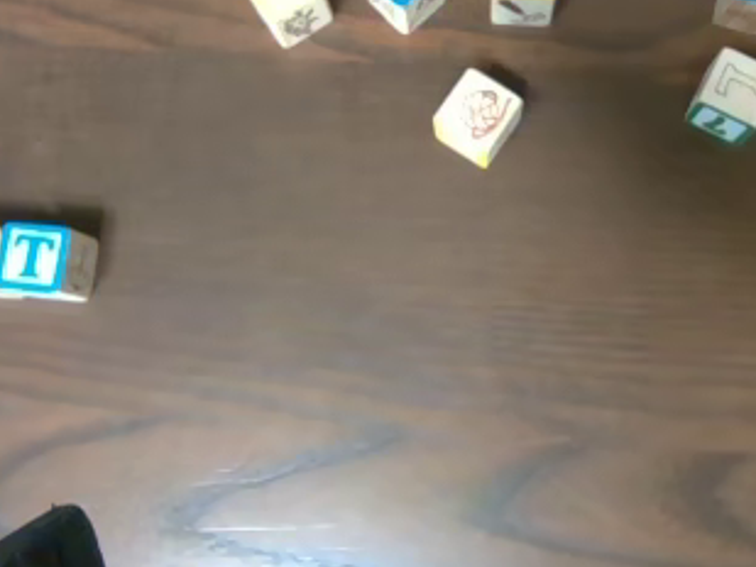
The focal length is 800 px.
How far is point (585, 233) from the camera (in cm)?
38.4
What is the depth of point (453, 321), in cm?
37.7
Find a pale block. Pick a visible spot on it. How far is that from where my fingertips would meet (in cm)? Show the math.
Where the fingertips would meet: at (482, 556), depth ~ 9.5 cm
Pale block: at (478, 118), depth ~ 36.1 cm
Forward = object depth - fingertip depth = 36.1 - 9.5 = 26.6 cm
Right of the fingertips ~ -0.2 cm
Down from the fingertips ~ -10.1 cm
Distance = sqrt(forward**2 + right**2 + down**2) = sqrt(26.6**2 + (-0.2)**2 + (-10.1)**2) = 28.5 cm
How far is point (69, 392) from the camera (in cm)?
36.9
